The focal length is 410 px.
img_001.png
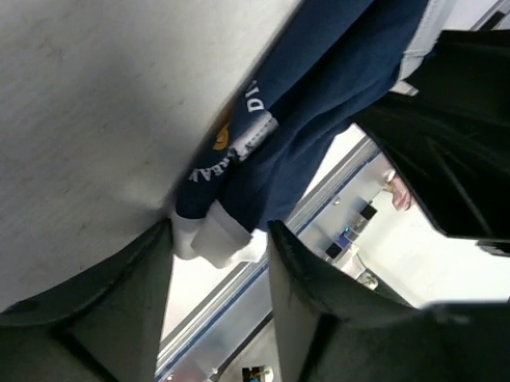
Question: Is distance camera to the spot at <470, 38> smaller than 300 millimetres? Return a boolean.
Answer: true

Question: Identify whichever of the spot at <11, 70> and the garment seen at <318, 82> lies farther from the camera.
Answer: the garment seen at <318, 82>

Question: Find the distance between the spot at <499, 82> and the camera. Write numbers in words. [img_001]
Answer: one hundred fifty-six millimetres

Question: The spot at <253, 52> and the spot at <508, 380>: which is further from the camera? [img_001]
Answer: the spot at <253, 52>

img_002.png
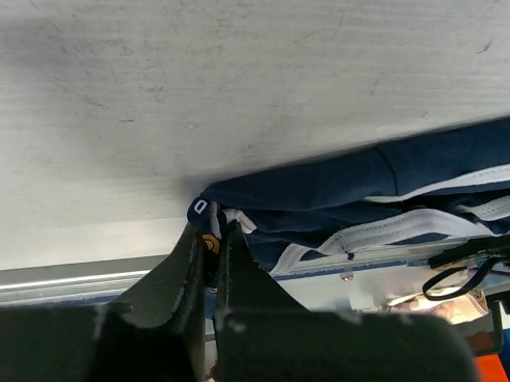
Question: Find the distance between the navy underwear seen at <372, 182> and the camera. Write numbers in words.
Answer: one hundred twenty-seven millimetres

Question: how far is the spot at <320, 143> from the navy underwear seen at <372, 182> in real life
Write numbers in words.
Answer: twenty-one millimetres

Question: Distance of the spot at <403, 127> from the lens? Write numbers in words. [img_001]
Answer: one hundred fifty-five millimetres

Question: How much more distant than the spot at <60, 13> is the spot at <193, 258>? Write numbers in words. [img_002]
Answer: forty-one millimetres

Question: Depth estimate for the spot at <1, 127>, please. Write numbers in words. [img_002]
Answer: eighty-five millimetres

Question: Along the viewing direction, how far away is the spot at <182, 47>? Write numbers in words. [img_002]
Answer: seventy-four millimetres

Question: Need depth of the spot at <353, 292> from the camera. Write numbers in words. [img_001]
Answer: eighty-four millimetres

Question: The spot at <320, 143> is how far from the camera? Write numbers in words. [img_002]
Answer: one hundred twenty-one millimetres

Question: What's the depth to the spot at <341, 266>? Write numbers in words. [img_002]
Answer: three hundred twenty-two millimetres

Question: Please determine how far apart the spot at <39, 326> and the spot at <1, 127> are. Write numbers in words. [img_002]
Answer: seventy millimetres

